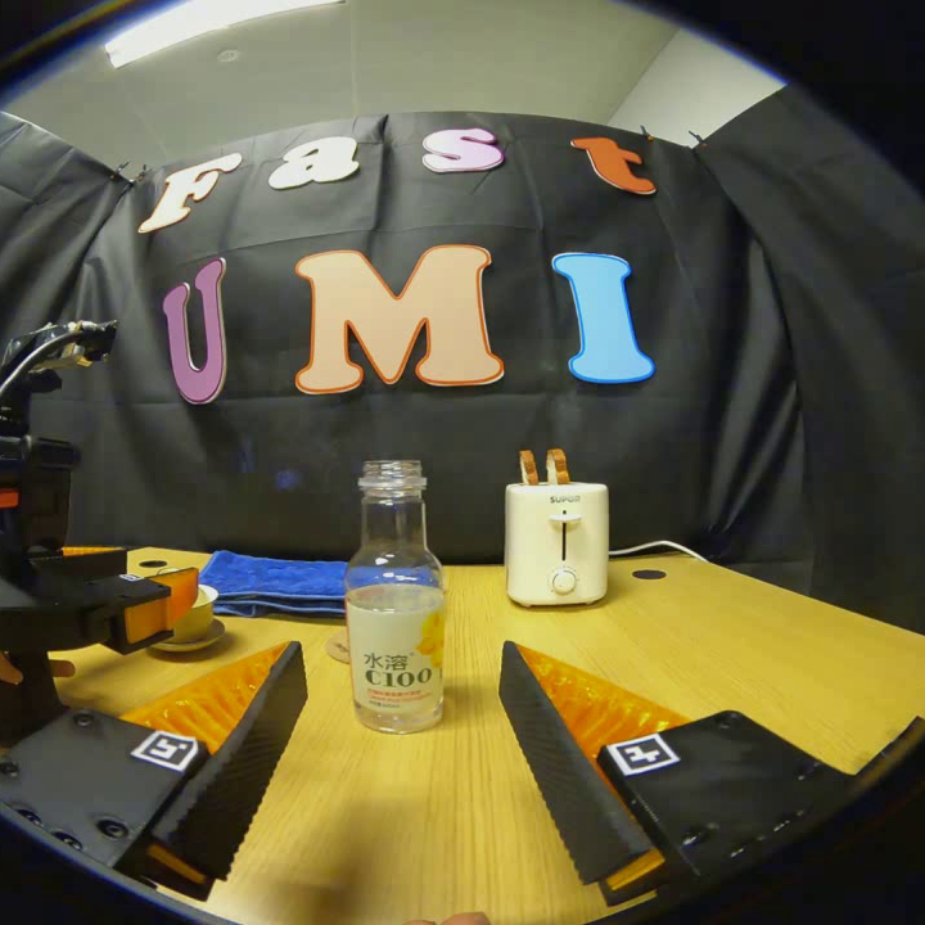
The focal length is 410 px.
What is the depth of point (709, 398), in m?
0.610
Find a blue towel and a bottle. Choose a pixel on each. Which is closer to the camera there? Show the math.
Blue towel: pixel (266, 586), depth ≈ 46.6 cm
Bottle: pixel (392, 573), depth ≈ 22.4 cm
Depths: 22.4 < 46.6
Closer: bottle
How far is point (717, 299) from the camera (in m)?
0.586
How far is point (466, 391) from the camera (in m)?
0.681
